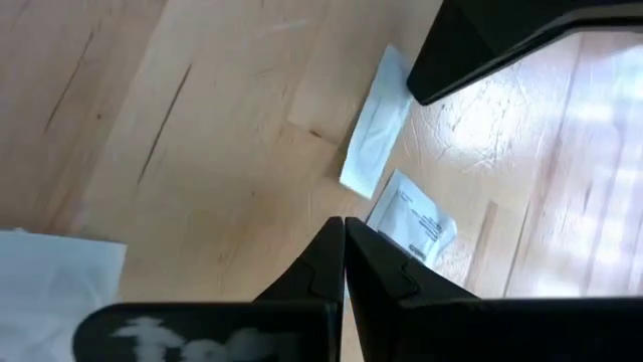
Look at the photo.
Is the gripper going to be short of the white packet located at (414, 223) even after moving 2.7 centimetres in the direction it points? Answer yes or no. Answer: Yes.
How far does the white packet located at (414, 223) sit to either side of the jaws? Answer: 3.2 centimetres right.
